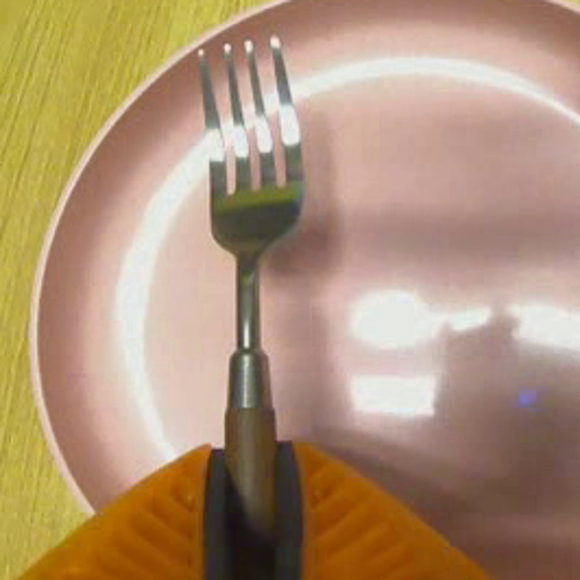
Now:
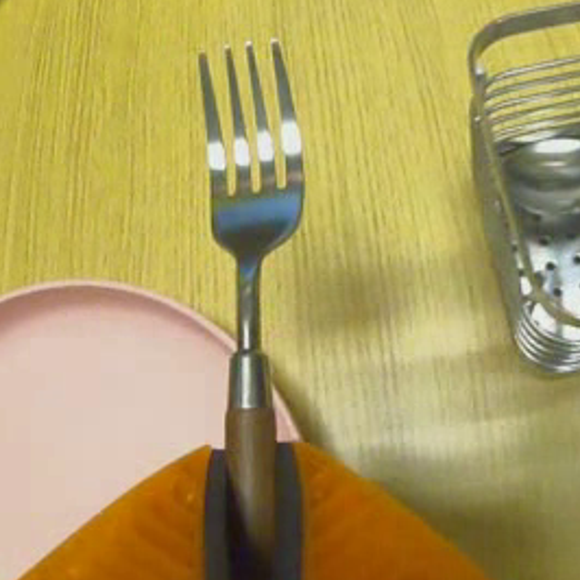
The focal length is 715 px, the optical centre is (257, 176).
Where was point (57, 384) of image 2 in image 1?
[361, 124]
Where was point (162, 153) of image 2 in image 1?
out of view
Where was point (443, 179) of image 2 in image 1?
out of view
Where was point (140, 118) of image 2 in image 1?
out of view
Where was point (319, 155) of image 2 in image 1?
out of view
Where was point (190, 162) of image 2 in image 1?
out of view
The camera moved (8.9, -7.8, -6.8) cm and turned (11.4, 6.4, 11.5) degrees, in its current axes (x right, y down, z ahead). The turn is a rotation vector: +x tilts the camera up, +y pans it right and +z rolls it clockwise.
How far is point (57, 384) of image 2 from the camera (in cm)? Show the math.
In image 1: (361, 124)
Lens distortion: too large to triangulate
Depth by eye ≈ 27.4 cm
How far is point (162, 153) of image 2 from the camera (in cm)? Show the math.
In image 1: out of view, so can't triangulate
Depth by eye ≈ 33.2 cm
